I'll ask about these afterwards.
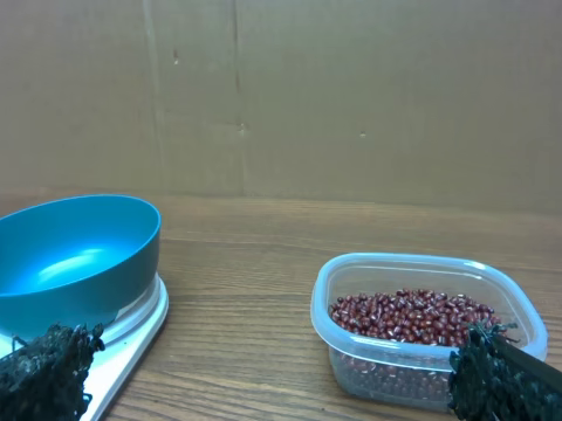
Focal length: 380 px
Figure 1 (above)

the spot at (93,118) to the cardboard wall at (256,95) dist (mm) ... 293
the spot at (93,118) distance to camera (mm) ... 645
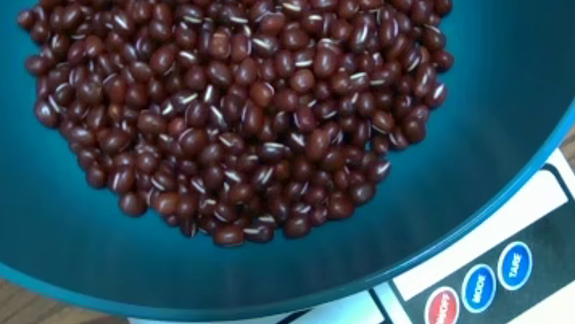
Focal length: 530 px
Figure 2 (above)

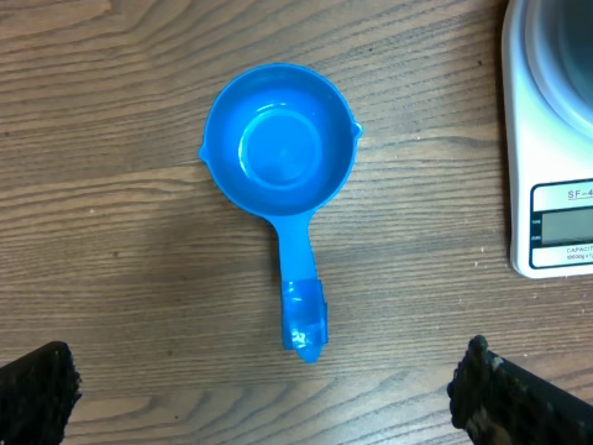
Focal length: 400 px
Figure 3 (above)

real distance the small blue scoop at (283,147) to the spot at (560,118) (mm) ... 171
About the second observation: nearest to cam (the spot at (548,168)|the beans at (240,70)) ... beans at (240,70)
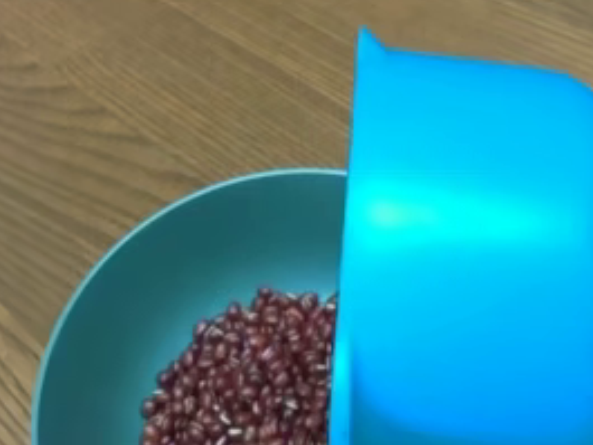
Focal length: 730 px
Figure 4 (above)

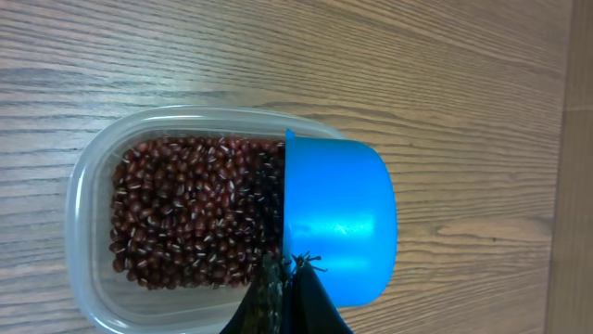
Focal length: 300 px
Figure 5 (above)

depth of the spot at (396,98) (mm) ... 298
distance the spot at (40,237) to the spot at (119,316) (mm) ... 72
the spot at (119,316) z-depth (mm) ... 202
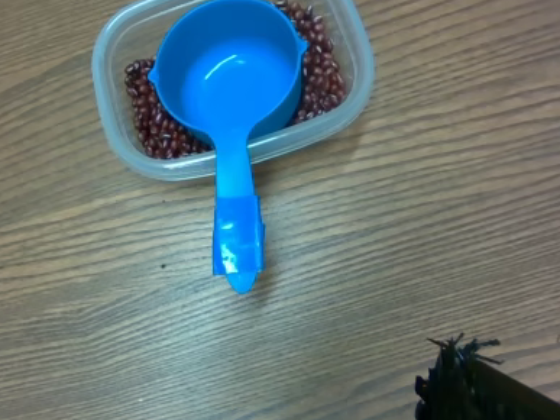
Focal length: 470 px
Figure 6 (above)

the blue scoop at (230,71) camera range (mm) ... 311
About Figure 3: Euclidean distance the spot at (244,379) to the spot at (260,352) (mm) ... 24
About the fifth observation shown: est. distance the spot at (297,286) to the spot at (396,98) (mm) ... 263
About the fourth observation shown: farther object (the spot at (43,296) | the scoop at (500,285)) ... spot at (43,296)
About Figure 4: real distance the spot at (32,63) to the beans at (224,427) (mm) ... 296
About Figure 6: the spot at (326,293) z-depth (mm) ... 319
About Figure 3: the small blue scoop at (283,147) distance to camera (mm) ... 270
